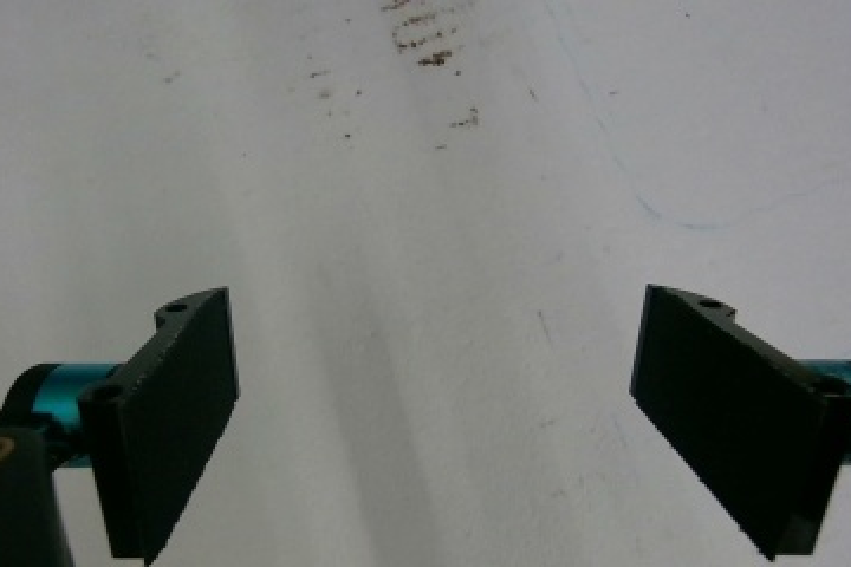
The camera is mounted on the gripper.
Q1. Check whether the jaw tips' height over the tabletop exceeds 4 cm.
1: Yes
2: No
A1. 1

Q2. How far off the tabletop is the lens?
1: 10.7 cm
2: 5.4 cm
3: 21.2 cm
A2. 3

